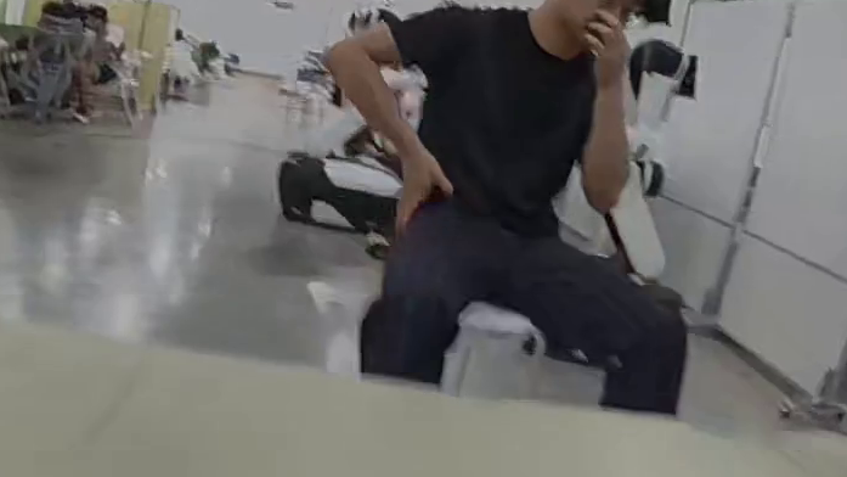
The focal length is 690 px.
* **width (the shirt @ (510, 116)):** 0.35 meters
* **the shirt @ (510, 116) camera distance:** 1.32 meters
